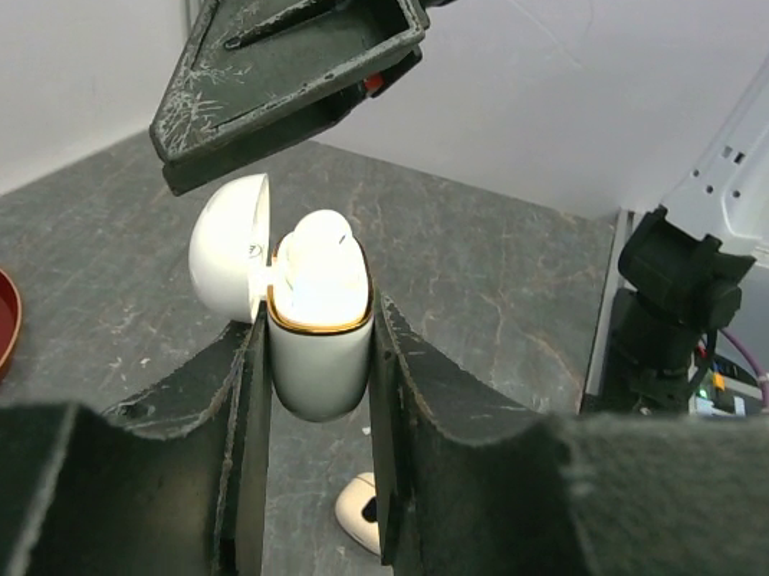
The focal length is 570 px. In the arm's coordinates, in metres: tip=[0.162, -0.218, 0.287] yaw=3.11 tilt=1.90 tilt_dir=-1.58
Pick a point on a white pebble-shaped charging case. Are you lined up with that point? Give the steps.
White pebble-shaped charging case: pixel (316, 288)
Spot straight below the gripper: (323, 304)
Gap right in the picture ≈ -0.002 m
Gap up in the picture ≈ -0.020 m (as if seen from straight overhead; perspective puts the point's pixel above the landing spot)
Picture right, in the arm's axes = (cos(yaw), sin(yaw)) = (cos(3.11), sin(3.11)) = (-1.000, 0.032)
Picture up, in the arm's axes = (-sin(yaw), cos(yaw)) = (-0.032, -1.000)
Move = gap right × picture right + gap up × picture up = -0.002 × (-1.000, 0.032) + (-0.020) × (-0.032, -1.000) = (0.003, 0.020) m
New position = tip + move = (0.162, -0.218) + (0.003, 0.020) = (0.165, -0.198) m
Distance to move = √(0.003² + 0.020²) = 0.02022 m
Lined up (within 0.02 m)? 0.02022 ≥ 0.02, so no
